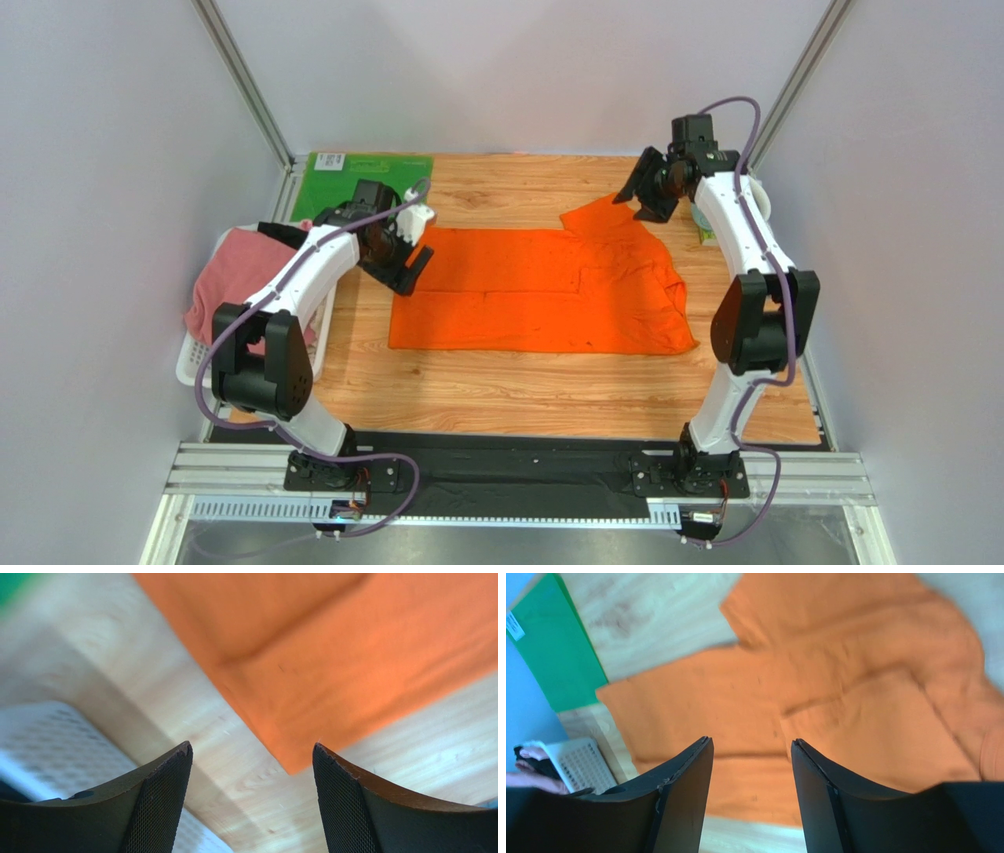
**Question:** so is the orange t-shirt at column 833, row 707 left of the tool tip or what
Options: Yes | No
**Answer:** No

**Question:** What is the depth value of the orange t-shirt at column 833, row 707?
Options: 20.3 cm | 29.5 cm
**Answer:** 29.5 cm

